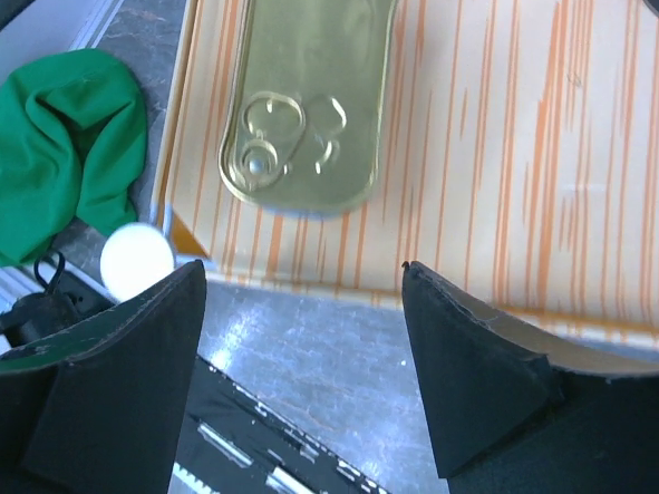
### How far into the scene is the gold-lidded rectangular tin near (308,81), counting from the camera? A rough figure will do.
153 millimetres

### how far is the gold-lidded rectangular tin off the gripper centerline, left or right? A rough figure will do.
2 millimetres to the right

